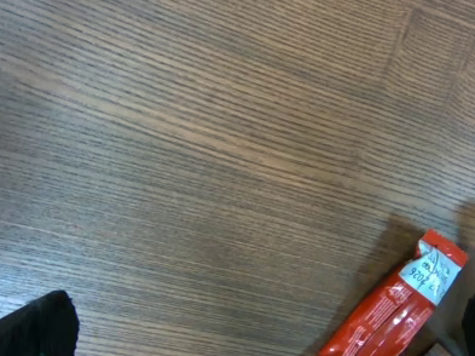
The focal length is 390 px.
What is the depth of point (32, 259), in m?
0.179
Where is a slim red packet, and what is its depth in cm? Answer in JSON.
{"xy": [372, 337], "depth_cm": 19.8}
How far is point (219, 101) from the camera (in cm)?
18.3
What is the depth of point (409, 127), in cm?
20.0
